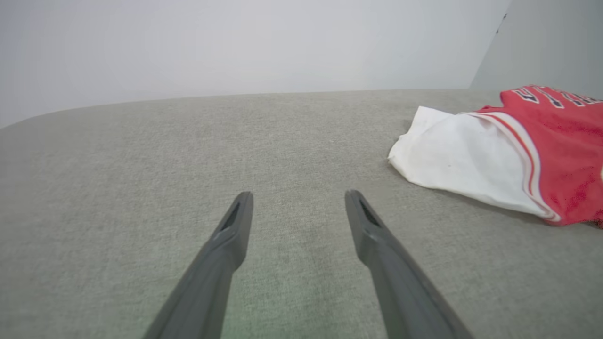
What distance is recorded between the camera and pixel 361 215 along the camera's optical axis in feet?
0.28

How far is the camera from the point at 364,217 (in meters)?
0.08

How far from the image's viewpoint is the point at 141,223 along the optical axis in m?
0.17

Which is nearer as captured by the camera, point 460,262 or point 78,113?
point 460,262

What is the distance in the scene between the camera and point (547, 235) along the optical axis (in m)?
0.17

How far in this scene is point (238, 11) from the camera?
43.2cm

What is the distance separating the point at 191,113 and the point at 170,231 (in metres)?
0.18

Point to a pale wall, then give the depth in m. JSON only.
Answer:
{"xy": [235, 46], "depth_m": 0.469}

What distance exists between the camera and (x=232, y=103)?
1.051ft

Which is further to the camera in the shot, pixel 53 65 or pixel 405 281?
pixel 53 65

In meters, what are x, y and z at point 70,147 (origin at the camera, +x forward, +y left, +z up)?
(0.239, 0.247, 0.017)

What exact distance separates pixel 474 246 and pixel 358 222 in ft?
0.44

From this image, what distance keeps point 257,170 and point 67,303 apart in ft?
0.49

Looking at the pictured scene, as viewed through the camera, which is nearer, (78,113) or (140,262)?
(140,262)

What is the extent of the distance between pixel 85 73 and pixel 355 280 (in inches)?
23.46

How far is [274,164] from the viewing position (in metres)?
0.22

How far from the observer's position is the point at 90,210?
17.4 cm

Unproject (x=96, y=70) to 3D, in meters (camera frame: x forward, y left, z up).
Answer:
(0.437, 0.399, 0.181)
